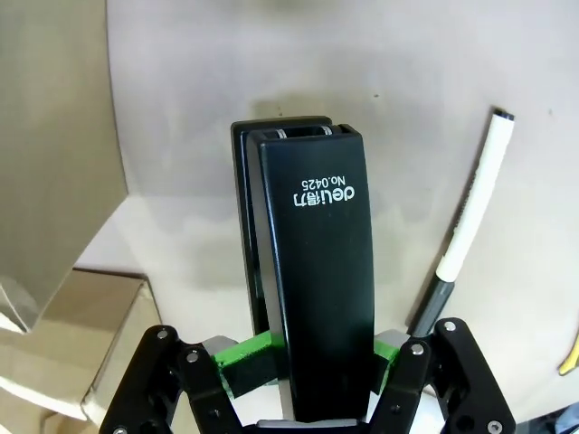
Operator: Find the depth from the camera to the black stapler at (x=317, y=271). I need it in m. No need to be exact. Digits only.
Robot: 0.09
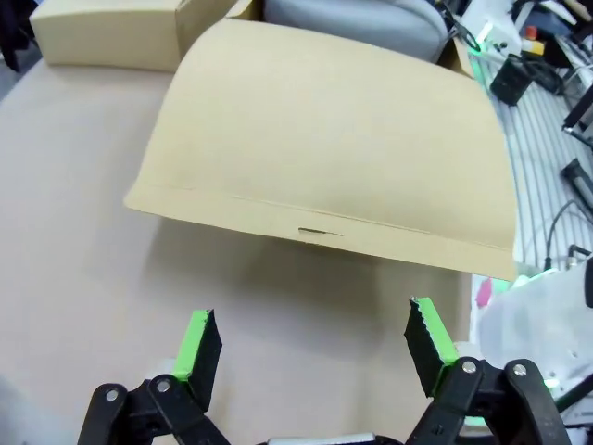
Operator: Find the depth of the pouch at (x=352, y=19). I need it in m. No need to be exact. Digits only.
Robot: 0.29
